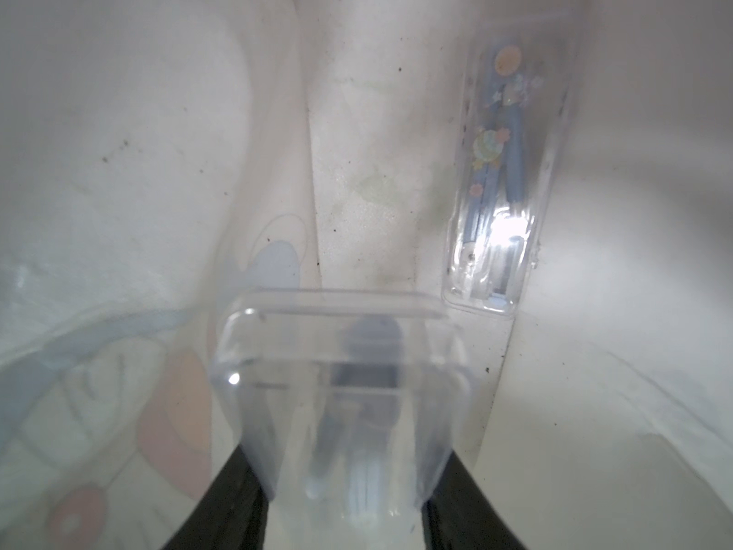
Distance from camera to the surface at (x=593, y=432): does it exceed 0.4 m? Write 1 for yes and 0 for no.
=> 0
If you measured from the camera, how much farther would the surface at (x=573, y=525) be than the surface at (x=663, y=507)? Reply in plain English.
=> That's about 0.038 m.
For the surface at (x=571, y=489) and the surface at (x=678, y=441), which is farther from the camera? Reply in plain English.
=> My answer is the surface at (x=571, y=489).
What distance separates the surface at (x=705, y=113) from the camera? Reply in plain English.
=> It's roughly 0.140 m from the lens.
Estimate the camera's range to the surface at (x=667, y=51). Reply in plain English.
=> Its depth is about 0.146 m.
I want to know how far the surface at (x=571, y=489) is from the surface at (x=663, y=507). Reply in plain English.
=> Approximately 0.045 m.
